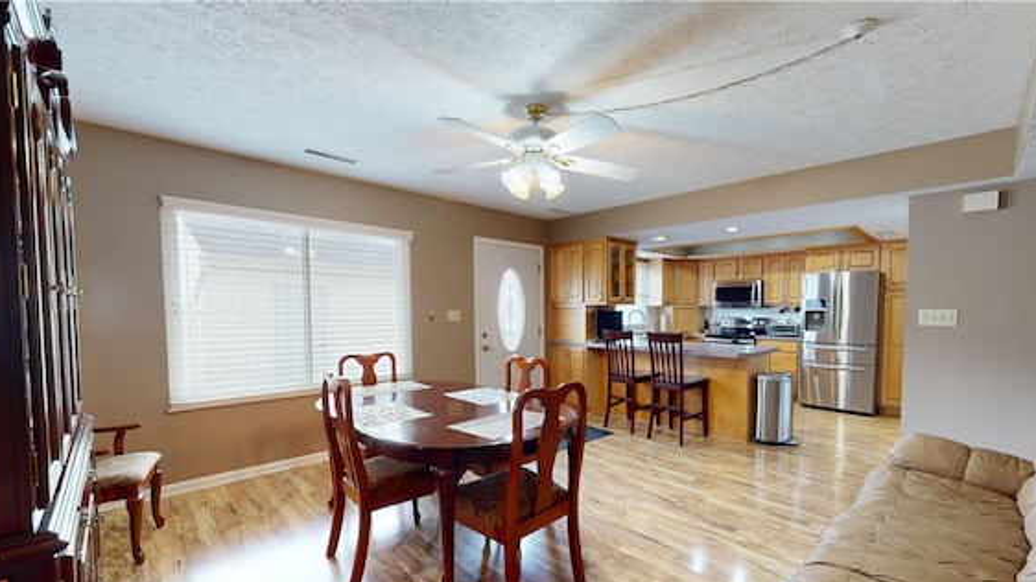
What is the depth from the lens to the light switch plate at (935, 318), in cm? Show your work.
Edges: (916, 318), (958, 318)
Actual size parallel to the image plane ≈ 29.7 cm
Size in pixels = 958 − 916 = 42 px
Focal length ≈ 470 px
Depth = focal length × actual size ÷ size in pixels = 470 × 29.7 ÷ 42 = 332.4 cm
